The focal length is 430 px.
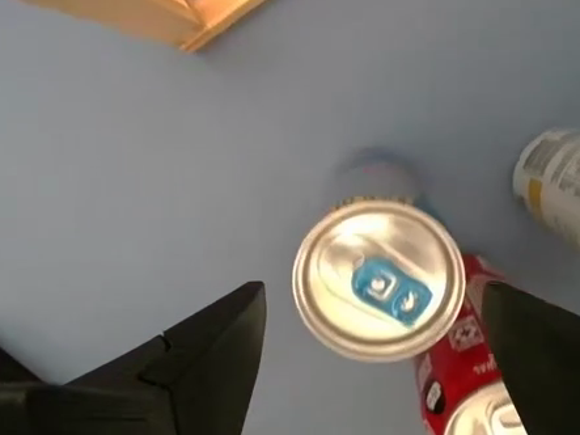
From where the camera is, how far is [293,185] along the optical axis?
0.256 metres

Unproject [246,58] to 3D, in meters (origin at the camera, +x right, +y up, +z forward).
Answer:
(-0.023, 0.088, 0.241)

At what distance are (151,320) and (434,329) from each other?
218mm

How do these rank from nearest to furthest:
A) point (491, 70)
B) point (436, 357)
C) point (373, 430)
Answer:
point (436, 357) → point (491, 70) → point (373, 430)

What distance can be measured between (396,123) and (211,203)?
0.395 feet

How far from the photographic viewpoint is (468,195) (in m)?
0.242

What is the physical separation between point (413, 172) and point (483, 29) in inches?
3.33

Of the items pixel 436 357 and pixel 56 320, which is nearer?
pixel 436 357

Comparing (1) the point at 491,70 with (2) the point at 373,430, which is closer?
(1) the point at 491,70

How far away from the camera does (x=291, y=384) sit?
11.47 inches

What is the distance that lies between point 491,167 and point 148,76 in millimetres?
204

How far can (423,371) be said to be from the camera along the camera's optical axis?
180mm

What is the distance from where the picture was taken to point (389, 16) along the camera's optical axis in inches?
8.83

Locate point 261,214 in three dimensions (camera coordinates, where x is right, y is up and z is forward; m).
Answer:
(-0.017, 0.002, 0.264)

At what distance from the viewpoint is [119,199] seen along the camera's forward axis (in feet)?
0.902

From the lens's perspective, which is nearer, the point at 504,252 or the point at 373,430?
the point at 504,252

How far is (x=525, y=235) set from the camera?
9.53 inches

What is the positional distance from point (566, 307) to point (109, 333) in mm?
302

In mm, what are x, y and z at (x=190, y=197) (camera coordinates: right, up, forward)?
(-60, 12, 268)

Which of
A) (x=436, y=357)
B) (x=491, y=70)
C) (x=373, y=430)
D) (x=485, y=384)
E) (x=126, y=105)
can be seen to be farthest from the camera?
(x=373, y=430)

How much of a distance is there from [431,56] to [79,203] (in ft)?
0.752

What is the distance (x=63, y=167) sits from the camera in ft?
0.901

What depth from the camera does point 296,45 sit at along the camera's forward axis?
23.6 cm
